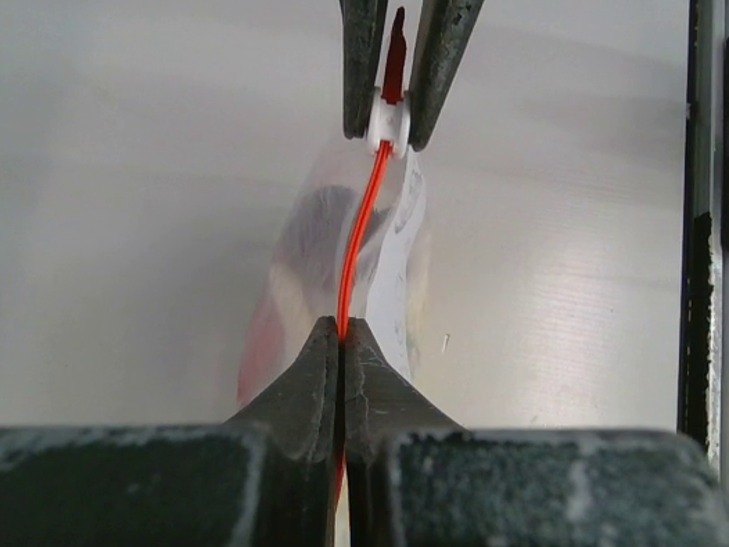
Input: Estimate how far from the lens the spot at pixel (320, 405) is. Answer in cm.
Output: Somewhere near 8.7cm.
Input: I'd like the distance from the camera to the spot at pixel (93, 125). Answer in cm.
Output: 40.9cm, roughly.
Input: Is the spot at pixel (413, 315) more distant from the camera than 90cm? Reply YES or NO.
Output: NO
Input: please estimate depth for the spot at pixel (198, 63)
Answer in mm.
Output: The camera is 426mm from the spot at pixel (198, 63).
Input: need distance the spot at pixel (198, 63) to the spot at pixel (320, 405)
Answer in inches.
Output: They're about 16.1in apart.
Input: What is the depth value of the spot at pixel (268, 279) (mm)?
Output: I'd estimate 382mm.
